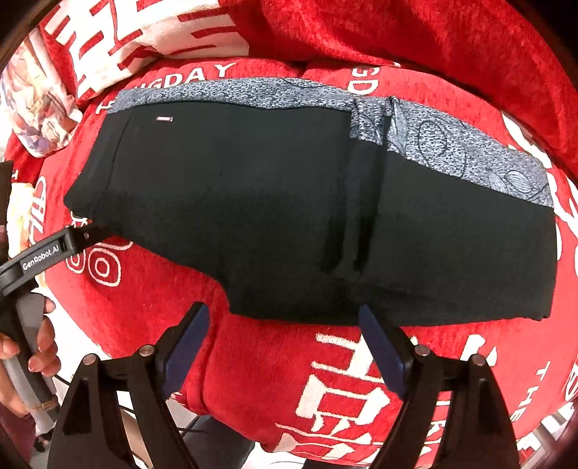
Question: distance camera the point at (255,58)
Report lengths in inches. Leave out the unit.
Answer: 8

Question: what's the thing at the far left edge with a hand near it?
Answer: It's a black handheld gripper device with GenRobot.AI printed on it.

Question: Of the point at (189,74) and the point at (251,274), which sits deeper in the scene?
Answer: point at (189,74)

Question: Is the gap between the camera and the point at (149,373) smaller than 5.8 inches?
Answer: yep

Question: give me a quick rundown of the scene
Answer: A dark garment with a grey patterned band is laid out, partly folded, on a red fabric with white lettering and designs. Black gripper fingers come in from the bottom, and another black gripper device with a person's hand by it is at the left.

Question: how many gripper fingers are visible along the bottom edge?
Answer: Two gripper fingers are visible along the bottom edge.

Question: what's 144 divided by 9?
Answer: 144 divided by 9 is 16.

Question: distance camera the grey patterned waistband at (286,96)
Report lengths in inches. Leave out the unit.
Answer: 7

